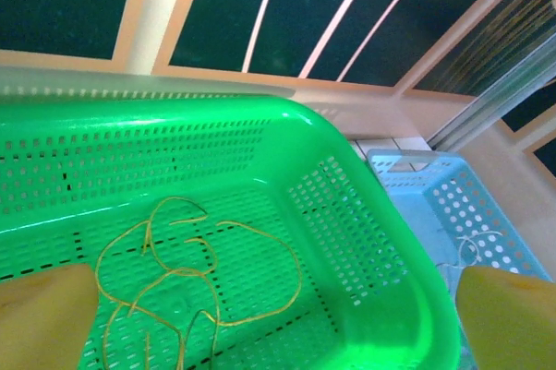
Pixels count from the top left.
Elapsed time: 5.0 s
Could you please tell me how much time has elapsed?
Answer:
The elapsed time is 5.0 s.
With respect to the gripper, is the green basket @ [347, 205] located on the left or on the right?
Answer:
right
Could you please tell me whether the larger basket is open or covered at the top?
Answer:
The larger basket is open at the top.
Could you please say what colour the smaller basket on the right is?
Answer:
The smaller basket on the right is light blue.
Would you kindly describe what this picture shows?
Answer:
The picture shows a large green plastic basket holding thin yellow cords, with a smaller light blue basket holding a pale cord beside it and gripper fingers at the lower edges.
How far does the hand need to go straight ahead to be even with the green basket @ [347, 205] (mm)?
Answer:
226
